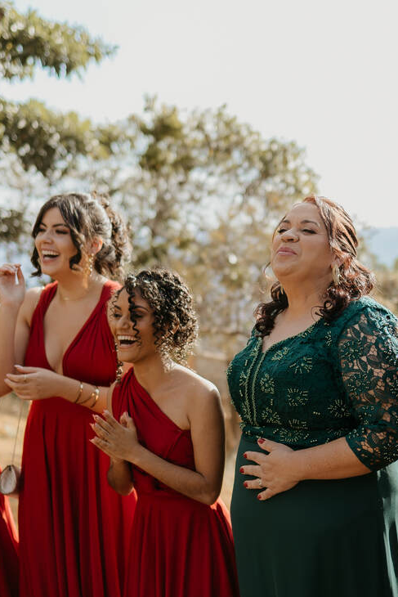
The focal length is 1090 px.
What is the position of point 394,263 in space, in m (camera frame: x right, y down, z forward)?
(3.32, -0.59, 18.35)

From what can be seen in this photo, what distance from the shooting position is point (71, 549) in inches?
166

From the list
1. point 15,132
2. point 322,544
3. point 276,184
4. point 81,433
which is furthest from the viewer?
point 276,184

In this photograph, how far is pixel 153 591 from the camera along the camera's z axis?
146 inches

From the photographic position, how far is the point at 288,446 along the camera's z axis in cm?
334

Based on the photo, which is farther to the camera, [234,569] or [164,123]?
[164,123]

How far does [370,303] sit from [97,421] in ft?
3.37

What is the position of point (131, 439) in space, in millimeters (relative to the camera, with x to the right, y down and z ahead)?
(-228, 475, 3659)

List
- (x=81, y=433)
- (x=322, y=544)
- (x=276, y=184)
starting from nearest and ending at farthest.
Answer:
(x=322, y=544) < (x=81, y=433) < (x=276, y=184)

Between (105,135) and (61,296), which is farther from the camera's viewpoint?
(105,135)

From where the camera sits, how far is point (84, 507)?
4.23 metres

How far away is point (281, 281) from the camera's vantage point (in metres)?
3.40

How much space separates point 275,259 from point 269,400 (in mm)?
435

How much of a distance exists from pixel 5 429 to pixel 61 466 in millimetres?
15814

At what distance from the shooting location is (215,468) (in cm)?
366

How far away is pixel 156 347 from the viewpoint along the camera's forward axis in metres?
3.70

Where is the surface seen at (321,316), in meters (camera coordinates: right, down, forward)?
(0.37, 0.05, 3.31)

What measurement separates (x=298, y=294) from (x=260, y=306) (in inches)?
8.1

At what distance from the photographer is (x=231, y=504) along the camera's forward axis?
3427mm

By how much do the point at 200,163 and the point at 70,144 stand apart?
3535 millimetres

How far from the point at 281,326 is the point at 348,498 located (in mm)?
578

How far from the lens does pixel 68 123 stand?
1684 cm

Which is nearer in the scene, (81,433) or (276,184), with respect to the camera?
(81,433)
